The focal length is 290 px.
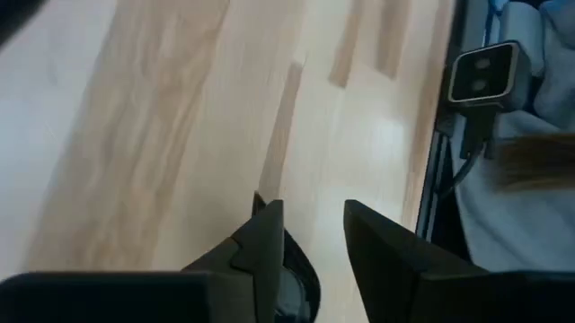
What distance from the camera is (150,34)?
137 millimetres

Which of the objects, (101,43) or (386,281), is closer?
(386,281)

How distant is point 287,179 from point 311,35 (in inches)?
3.63

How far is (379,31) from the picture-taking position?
21.2 cm

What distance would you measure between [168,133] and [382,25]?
17.1 centimetres

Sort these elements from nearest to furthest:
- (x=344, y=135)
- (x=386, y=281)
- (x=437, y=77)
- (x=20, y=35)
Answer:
(x=386, y=281) → (x=20, y=35) → (x=344, y=135) → (x=437, y=77)

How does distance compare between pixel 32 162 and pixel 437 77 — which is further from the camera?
pixel 437 77

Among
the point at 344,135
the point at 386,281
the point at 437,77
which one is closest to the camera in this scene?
the point at 386,281

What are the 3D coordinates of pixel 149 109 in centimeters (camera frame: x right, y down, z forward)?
(-6.6, -2.6, 13.7)

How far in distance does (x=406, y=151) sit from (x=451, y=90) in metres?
0.067

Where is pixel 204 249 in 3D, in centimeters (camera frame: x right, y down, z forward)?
(-4.4, 4.4, 15.0)

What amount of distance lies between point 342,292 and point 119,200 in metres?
0.147

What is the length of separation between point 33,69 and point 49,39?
0.014 meters

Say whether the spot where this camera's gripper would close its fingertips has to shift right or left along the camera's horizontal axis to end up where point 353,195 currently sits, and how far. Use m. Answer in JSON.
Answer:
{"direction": "right", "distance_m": 0.034}

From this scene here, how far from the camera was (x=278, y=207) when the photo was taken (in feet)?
0.324

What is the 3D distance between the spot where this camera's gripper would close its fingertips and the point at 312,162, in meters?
0.076

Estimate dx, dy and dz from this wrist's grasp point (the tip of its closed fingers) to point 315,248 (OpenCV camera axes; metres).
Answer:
(0.007, 0.034, 0.074)

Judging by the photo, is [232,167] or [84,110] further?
[232,167]

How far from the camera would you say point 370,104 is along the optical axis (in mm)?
208

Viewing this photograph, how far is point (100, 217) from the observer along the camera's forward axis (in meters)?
0.128

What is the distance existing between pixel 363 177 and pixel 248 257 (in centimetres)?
15.3

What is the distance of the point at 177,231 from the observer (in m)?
0.144

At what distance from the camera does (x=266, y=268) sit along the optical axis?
6.9 cm

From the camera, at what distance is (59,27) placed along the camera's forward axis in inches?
4.73

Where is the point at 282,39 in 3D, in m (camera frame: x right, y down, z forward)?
(-0.004, -0.075, 0.172)

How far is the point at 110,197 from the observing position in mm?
129

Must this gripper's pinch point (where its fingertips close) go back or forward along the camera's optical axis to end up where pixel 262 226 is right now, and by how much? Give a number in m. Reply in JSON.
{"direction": "back", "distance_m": 0.028}
